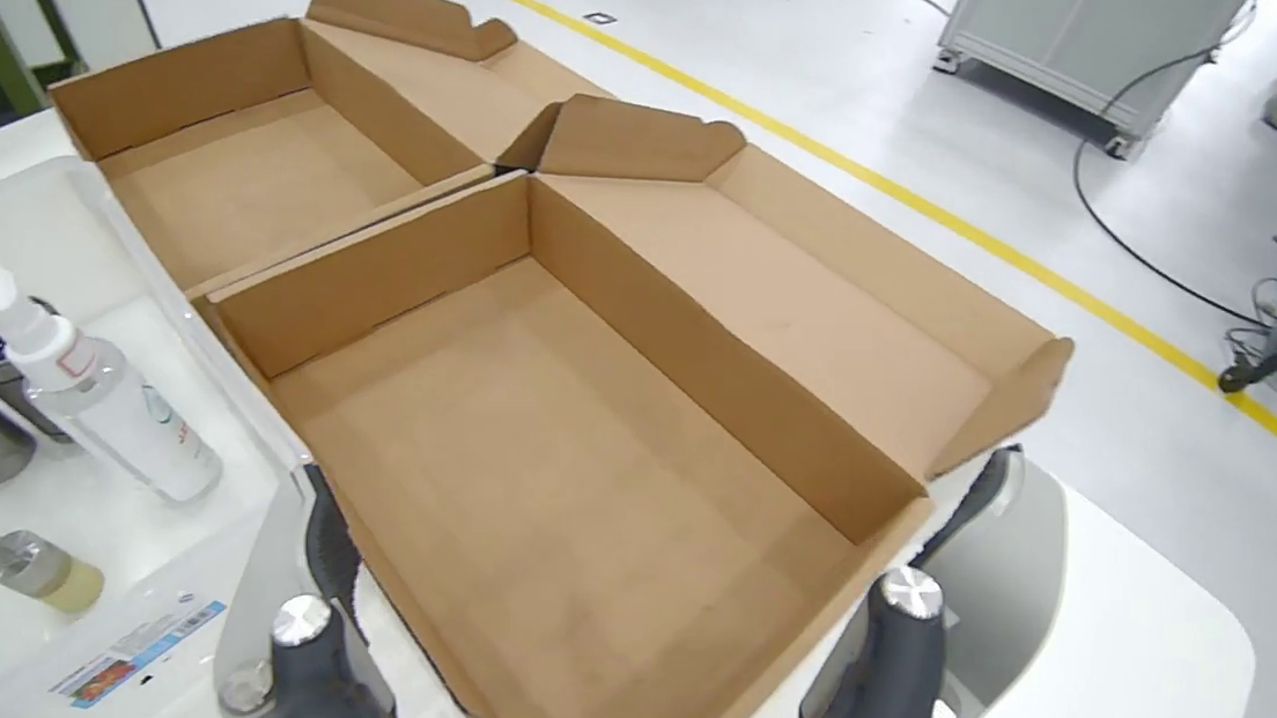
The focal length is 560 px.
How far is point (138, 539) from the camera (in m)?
0.29
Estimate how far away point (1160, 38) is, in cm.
179.8
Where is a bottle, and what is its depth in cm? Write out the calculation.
Location: (96, 398)
Edge pixels: (57, 424), (126, 359)
Size in the image = √((126 − 57)² + (424 − 359)²) = 95 px
True size ≈ 4.0 cm
Depth = focal length × true size ÷ size in the image = 560 × 4.0 ÷ 95 = 23.6 cm
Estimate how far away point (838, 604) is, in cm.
22.8
